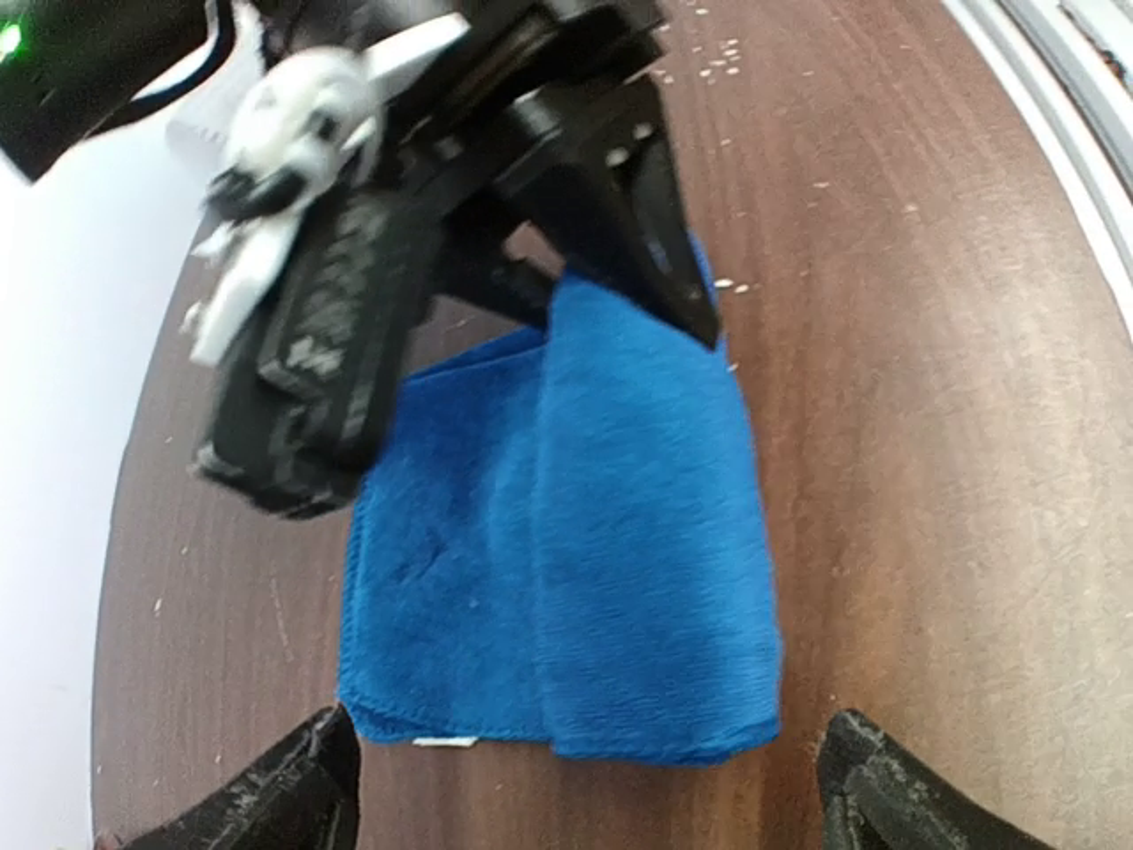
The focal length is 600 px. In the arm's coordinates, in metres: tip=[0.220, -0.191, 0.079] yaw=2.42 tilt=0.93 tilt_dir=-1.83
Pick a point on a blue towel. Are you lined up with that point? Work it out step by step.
Blue towel: pixel (560, 585)
Where the gripper would land if lowered straight down: (644, 738)
Error right in the picture ≈ -0.018 m
Error up in the picture ≈ 0.033 m
Picture right, in the arm's axes = (cos(yaw), sin(yaw)) = (cos(2.42), sin(2.42)) = (-0.751, 0.661)
Picture up, in the arm's axes = (-sin(yaw), cos(yaw)) = (-0.661, -0.751)
Move = error right × picture right + error up × picture up = -0.018 × (-0.751, 0.661) + 0.033 × (-0.661, -0.751) = (-0.008, -0.037) m
Target = tip + move = (0.220, -0.191) + (-0.008, -0.037) = (0.212, -0.228) m
Distance to move = √((-0.008)² + (-0.037)²) = 0.038 m
Lined up (within 0.02 m)? 0.038 ≥ 0.02, so no
